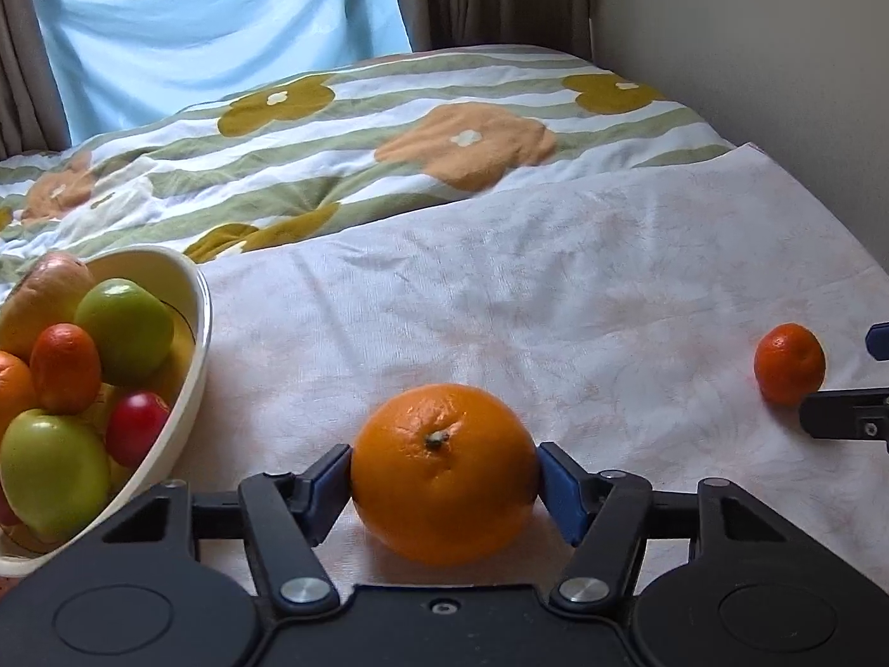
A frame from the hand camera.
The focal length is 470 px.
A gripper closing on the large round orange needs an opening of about 2.1 inches.
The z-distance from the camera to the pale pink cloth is 8.8 inches.
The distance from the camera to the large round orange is 4.8 inches.
